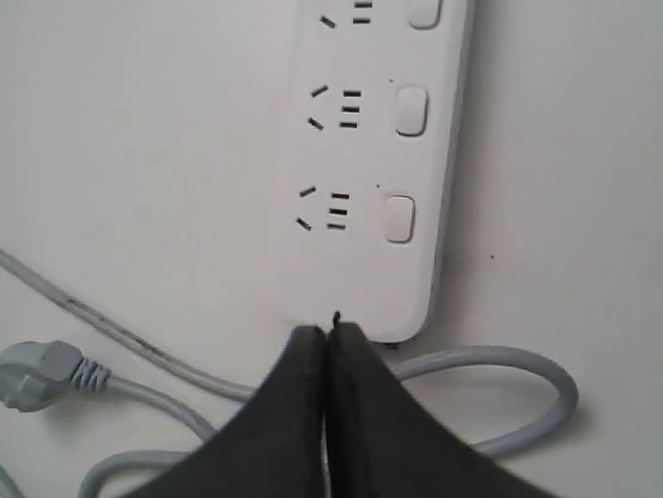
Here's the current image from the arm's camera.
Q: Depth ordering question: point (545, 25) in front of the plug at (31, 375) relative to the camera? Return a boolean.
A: True
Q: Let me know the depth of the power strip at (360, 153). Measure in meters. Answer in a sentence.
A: In this image, the depth of the power strip at (360, 153) is roughly 0.232 meters.
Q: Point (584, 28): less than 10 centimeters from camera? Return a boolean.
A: False
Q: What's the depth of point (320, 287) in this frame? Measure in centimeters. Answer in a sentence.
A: From where the picture was taken, point (320, 287) is about 23.6 centimeters away.
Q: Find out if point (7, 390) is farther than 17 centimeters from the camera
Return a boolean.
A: True
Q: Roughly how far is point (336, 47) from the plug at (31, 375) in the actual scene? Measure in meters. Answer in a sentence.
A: As the crow flies, point (336, 47) to the plug at (31, 375) is 0.206 meters.
